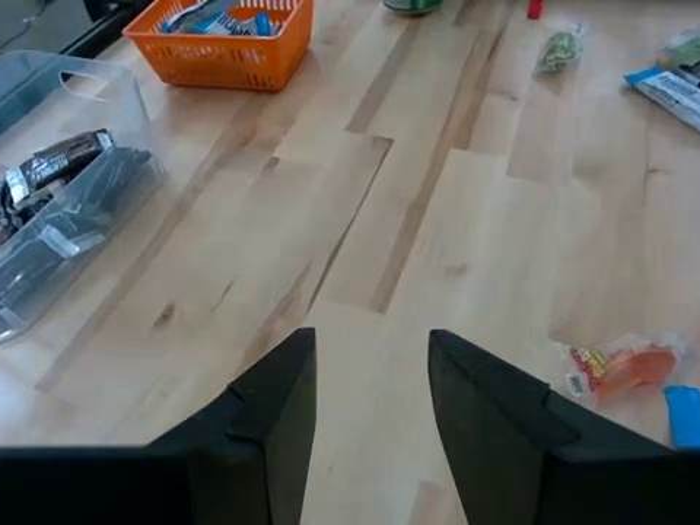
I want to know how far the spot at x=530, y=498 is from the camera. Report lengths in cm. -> 6.4 cm.
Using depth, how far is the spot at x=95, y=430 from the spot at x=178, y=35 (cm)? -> 32.0 cm.
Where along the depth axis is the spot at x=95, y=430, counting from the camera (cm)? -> 24.3 cm.
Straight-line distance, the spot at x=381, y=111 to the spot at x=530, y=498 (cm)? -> 36.8 cm.
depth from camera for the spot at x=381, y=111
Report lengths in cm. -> 39.6 cm.
